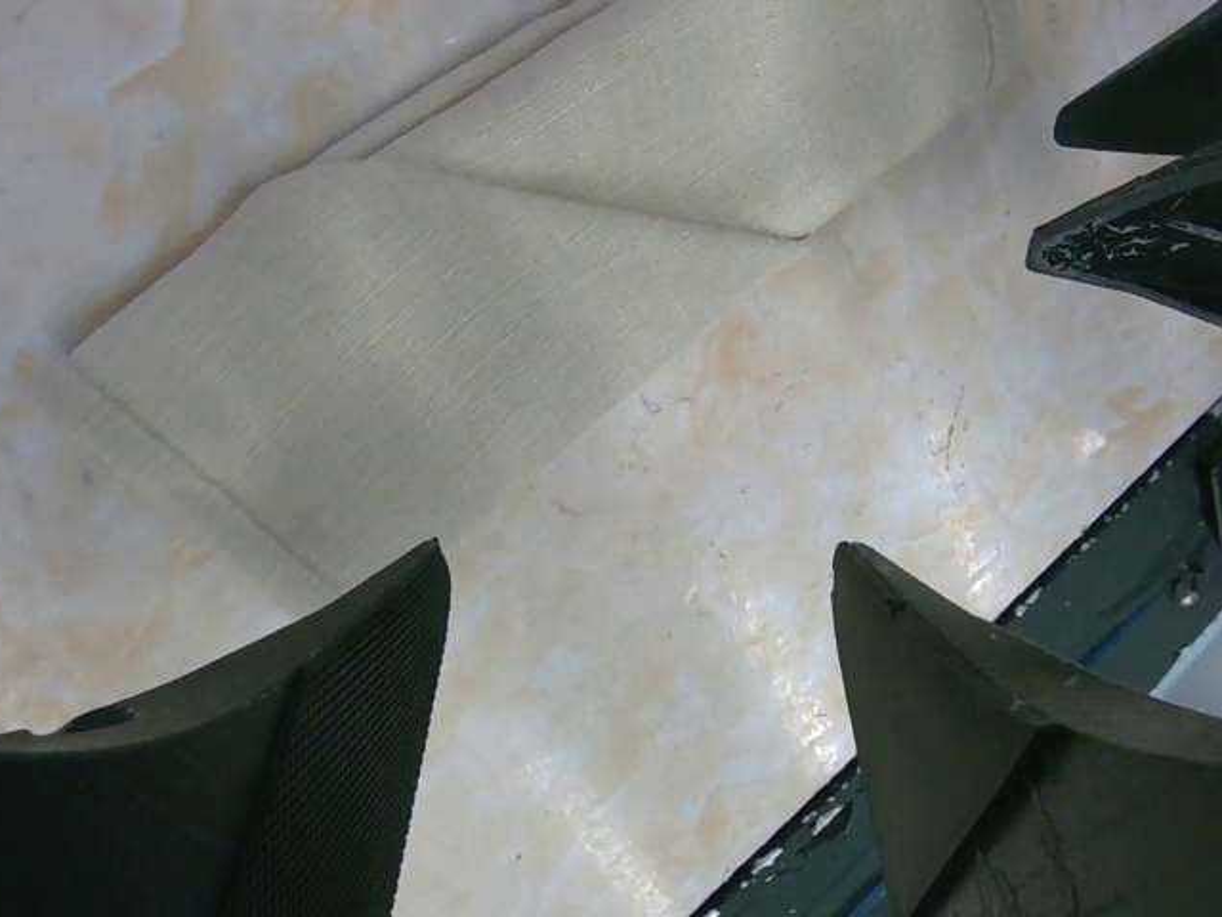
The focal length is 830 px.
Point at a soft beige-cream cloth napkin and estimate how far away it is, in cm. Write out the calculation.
Position in the image: (451, 285)
Edge pixels: (422, 89), (655, 369)
Apparent size = √((655 − 422)² + (369 − 89)²) = 364 px
Physical size ≈ 9.3 cm
Distance from the camera = focal length × physical size / apparent size = 830 × 9.3 / 364 = 21.2 cm
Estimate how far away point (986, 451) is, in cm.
32.2
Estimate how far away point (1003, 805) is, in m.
0.08
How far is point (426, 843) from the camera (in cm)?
24.0
